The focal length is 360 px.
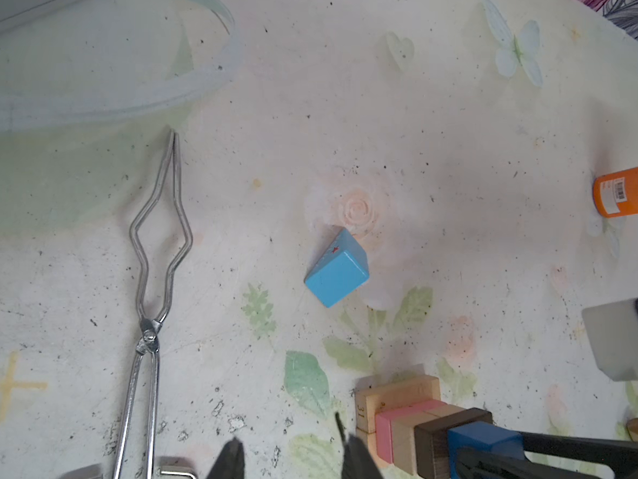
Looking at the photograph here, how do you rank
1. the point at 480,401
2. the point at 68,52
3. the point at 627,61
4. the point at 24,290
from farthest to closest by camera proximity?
the point at 627,61, the point at 480,401, the point at 68,52, the point at 24,290

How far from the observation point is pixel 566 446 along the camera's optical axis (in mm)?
209

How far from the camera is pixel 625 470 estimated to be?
18.9 centimetres

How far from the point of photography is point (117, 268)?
0.672 feet

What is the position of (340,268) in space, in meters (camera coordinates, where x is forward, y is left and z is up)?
(0.259, -0.014, -0.020)

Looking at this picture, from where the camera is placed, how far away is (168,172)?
227 mm

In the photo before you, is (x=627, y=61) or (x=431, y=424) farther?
(x=627, y=61)

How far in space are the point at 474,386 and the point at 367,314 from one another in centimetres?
13.7

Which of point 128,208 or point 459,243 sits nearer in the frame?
point 128,208

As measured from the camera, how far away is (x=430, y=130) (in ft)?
1.17

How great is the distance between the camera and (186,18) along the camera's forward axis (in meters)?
0.25

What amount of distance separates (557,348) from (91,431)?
44.9cm

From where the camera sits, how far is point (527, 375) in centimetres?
38.4

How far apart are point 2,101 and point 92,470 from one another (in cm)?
19.2

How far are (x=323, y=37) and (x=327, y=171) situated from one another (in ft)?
0.35

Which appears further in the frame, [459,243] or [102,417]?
[459,243]

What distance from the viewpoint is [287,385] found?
24.9 centimetres

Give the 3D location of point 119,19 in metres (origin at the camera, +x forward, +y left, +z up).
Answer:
(0.225, 0.125, 0.128)

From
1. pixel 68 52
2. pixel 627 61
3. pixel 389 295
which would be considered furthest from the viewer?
pixel 627 61

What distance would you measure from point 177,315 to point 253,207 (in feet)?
0.28

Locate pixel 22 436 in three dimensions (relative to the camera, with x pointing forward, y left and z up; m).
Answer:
(0.172, 0.151, -0.094)

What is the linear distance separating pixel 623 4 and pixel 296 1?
0.57m

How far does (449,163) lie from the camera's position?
0.36 m
